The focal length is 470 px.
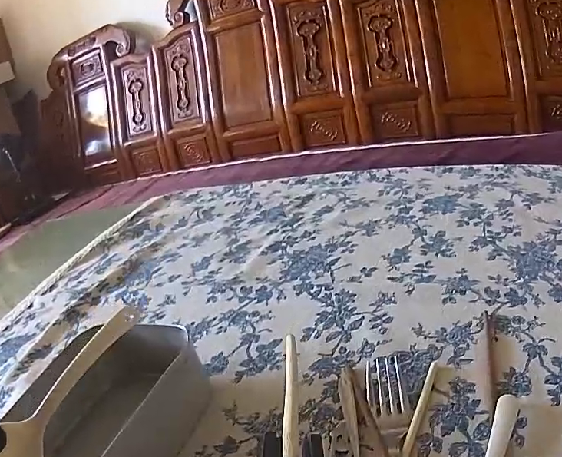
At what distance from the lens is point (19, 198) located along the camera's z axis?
1796 millimetres

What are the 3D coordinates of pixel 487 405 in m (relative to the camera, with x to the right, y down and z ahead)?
(0.130, 0.105, 0.260)

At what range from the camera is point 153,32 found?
1638mm

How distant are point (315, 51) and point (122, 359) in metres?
1.215

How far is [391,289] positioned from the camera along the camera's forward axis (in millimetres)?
407

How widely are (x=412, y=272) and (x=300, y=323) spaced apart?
11.9 cm

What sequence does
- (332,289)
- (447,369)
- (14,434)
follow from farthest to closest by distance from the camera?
(332,289)
(447,369)
(14,434)

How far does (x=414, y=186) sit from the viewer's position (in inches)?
24.88

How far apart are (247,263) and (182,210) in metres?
0.306

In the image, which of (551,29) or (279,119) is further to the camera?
(279,119)

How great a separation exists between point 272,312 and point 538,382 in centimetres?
23.9

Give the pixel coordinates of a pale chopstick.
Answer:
[291,399]

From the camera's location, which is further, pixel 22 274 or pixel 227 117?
pixel 227 117

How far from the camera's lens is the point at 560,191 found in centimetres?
52.6

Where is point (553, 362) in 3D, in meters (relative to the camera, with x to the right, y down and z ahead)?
(0.189, 0.083, 0.277)

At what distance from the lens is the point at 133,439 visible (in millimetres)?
249

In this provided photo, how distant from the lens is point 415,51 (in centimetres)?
124.3

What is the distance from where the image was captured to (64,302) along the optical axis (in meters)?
0.572
